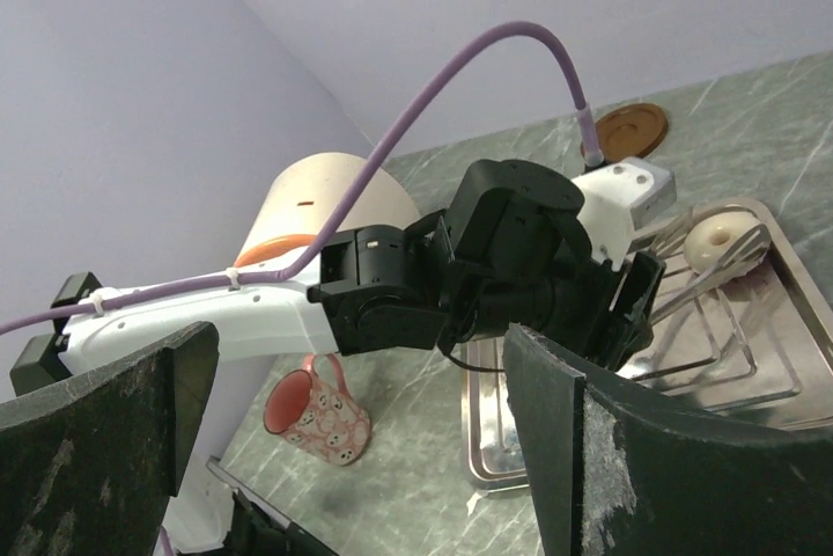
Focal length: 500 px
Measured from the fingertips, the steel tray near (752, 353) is 17.1in away.
